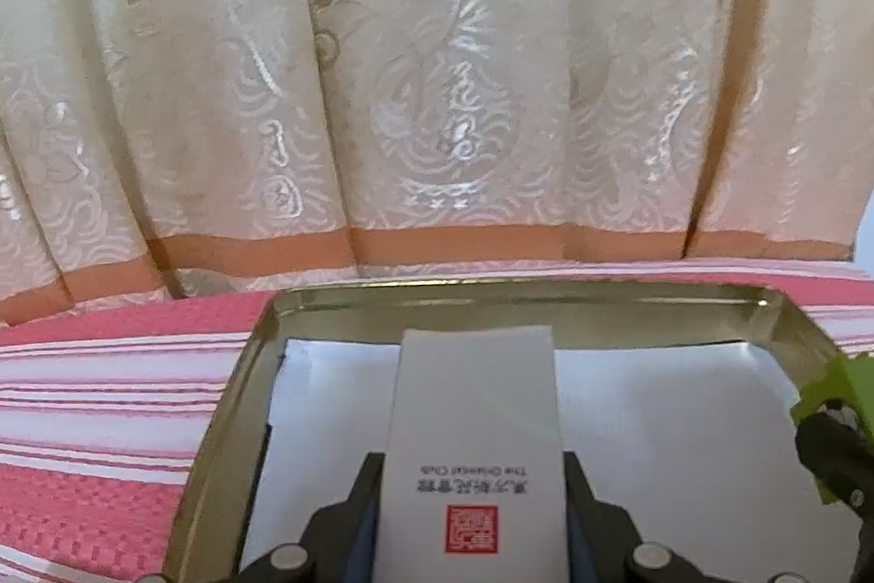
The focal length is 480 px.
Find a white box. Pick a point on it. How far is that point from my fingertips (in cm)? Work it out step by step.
Where the fingertips would meet: at (469, 471), depth ~ 13.1 cm
White box: at (473, 490), depth ~ 9.8 cm
Forward = object depth - fingertip depth = 9.8 - 13.1 = -3.3 cm
Right of the fingertips ~ 0.1 cm
Down from the fingertips ~ -0.4 cm
Total distance = sqrt(forward**2 + right**2 + down**2) = sqrt((-3.3)**2 + 0.1**2 + (-0.4)**2) = 3.3 cm
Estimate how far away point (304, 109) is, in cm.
25.1
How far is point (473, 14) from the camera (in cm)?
23.4
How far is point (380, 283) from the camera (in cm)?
23.8
